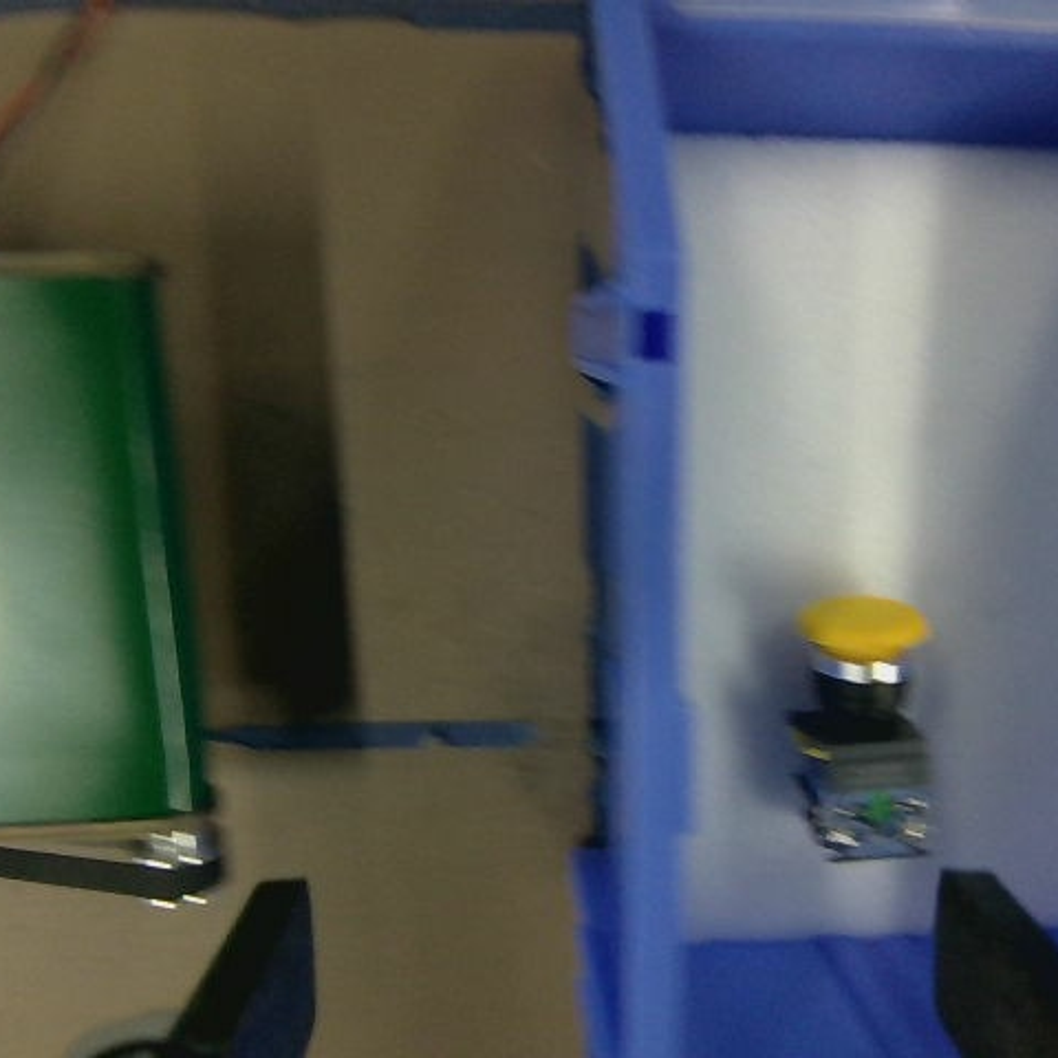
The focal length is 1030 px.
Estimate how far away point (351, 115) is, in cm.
34.2
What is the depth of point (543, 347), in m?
0.35
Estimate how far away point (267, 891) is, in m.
0.14
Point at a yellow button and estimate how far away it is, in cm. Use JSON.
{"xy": [862, 629], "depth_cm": 33.7}
